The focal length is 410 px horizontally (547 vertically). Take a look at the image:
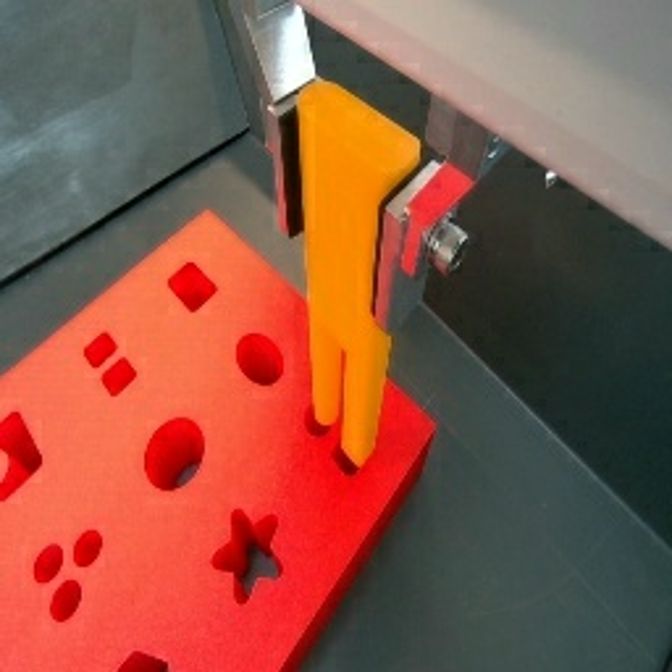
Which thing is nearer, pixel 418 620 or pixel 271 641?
pixel 271 641

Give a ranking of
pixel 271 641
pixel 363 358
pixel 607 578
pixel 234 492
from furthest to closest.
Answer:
pixel 607 578, pixel 234 492, pixel 271 641, pixel 363 358

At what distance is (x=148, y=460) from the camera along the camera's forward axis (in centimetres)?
24.7

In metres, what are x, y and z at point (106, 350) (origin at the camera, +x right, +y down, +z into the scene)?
(-0.158, 0.008, 0.290)

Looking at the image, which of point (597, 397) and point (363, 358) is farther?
point (597, 397)

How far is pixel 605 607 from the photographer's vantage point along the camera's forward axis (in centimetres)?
24.7

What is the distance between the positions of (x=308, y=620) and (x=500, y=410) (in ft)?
0.613

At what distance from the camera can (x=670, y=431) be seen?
0.792 feet

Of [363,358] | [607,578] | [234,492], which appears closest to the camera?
[363,358]

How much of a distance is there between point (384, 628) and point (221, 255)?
0.225 metres

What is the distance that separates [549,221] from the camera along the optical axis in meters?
0.256

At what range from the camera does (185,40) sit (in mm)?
442

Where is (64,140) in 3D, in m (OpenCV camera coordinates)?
(-0.256, -0.142, 0.393)

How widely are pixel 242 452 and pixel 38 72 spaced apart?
1.173 feet

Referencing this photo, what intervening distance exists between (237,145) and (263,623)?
1.256 feet

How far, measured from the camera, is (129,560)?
21.7cm

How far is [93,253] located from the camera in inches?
15.42

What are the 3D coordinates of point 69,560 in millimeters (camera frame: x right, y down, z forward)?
(-139, 90, 217)

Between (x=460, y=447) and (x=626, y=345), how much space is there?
113 mm

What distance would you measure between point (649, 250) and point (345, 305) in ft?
0.592

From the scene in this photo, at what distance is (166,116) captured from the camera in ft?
1.423

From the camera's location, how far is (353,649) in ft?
0.787
